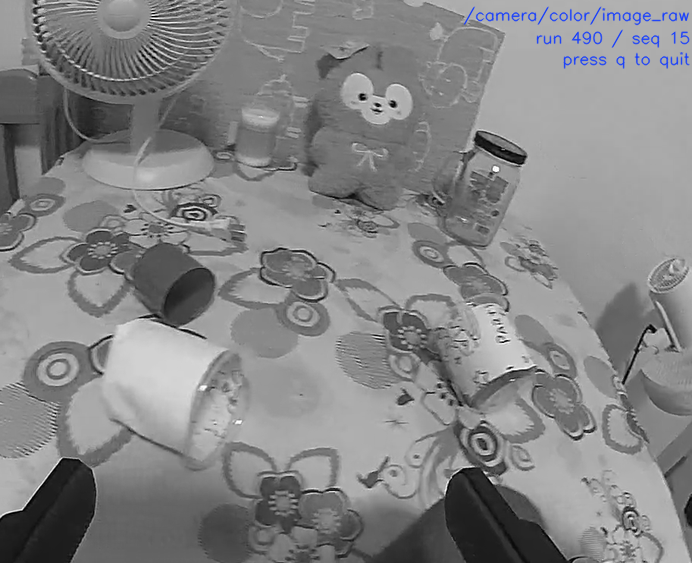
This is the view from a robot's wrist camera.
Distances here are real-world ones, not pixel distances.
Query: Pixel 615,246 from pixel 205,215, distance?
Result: 75.1 centimetres
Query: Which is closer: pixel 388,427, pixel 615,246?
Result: pixel 388,427
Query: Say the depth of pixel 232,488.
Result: 25.2 centimetres
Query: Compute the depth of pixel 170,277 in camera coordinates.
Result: 32.1 centimetres
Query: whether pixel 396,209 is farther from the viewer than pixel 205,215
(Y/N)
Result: Y
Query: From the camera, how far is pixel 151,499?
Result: 22.8 centimetres
